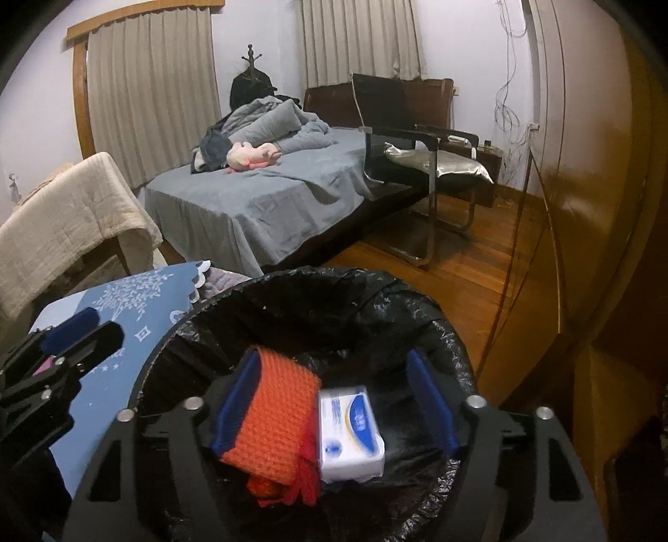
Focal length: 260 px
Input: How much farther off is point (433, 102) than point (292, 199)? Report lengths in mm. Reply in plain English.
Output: 793 millimeters, approximately.
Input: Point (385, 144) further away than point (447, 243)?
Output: No
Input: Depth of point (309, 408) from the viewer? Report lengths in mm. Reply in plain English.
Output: 268 millimeters from the camera.
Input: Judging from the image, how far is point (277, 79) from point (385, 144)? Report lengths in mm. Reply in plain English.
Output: My estimate is 2533 millimeters.
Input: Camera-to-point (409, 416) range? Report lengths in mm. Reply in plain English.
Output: It's 225 millimeters away.
